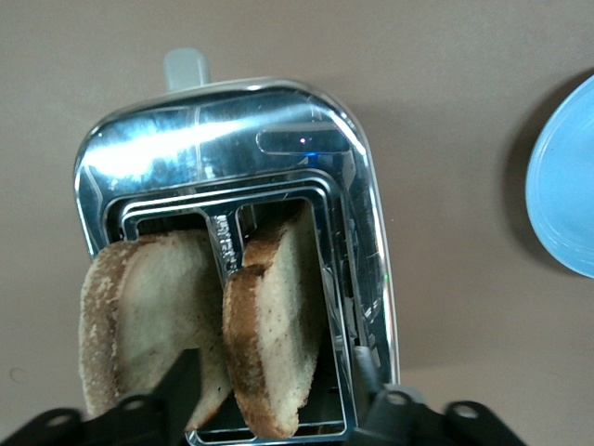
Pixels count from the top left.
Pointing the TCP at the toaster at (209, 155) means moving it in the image up.
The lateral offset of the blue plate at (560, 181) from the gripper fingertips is 24cm right.
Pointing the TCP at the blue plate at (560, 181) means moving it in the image up.
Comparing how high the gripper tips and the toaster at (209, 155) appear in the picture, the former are lower.
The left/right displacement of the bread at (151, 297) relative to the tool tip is 6cm left.
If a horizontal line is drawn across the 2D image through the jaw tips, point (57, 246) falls above it.
